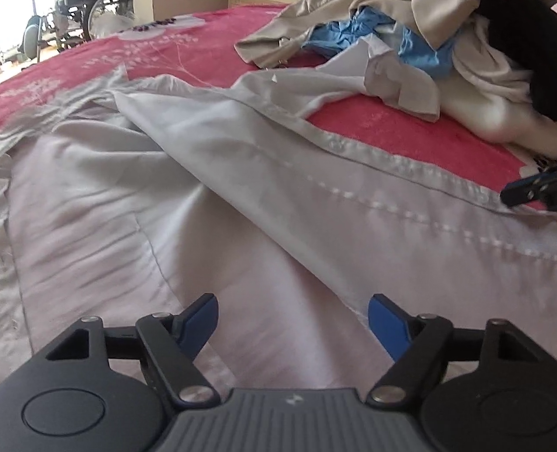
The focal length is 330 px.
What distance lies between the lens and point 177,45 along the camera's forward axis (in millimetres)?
491

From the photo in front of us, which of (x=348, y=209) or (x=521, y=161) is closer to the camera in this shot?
(x=348, y=209)

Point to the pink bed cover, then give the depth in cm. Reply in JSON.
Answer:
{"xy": [72, 69], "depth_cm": 41.9}

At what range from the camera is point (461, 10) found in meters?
0.30

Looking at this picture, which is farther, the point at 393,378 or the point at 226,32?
the point at 226,32

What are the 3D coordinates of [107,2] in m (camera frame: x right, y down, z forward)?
(-1.020, -1.299, 1.383)

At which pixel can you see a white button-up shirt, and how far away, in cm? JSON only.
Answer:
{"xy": [203, 196], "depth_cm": 21.5}

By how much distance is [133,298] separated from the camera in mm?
173

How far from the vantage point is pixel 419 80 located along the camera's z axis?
1.190 ft

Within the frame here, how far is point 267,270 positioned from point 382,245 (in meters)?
0.08

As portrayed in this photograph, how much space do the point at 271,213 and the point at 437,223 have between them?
0.13m

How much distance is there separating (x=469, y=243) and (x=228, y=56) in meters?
0.44

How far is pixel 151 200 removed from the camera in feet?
0.73

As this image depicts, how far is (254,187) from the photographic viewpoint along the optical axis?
0.711 feet

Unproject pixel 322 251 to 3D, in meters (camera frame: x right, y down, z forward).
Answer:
(0.026, 0.015, 0.194)

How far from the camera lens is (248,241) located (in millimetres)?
196

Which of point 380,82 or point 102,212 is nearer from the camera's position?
point 102,212

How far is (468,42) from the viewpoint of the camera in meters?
0.34

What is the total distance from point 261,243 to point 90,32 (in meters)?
2.05
